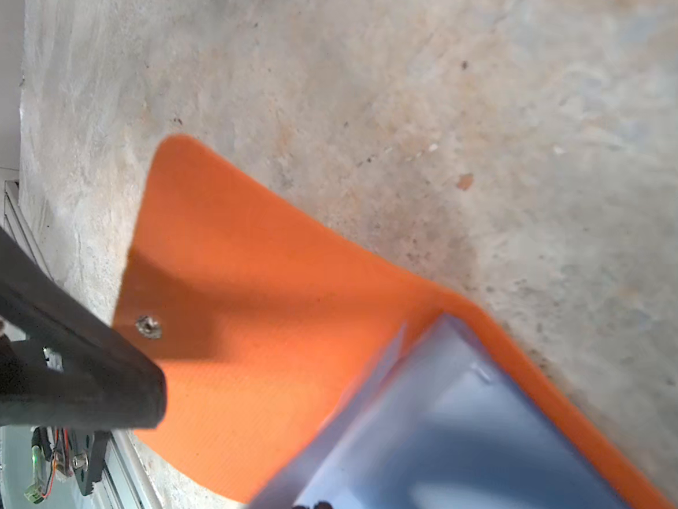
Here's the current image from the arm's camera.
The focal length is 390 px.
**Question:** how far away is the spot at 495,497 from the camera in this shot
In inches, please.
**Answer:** 3.3

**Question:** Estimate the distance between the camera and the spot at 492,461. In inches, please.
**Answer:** 3.4

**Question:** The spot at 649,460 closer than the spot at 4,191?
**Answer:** Yes.

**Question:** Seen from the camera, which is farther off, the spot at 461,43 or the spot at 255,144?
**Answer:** spot at 255,144

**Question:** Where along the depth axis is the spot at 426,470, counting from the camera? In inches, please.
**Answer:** 3.7

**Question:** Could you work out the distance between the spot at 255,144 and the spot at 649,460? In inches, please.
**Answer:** 5.5

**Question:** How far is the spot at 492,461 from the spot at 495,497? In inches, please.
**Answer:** 0.3

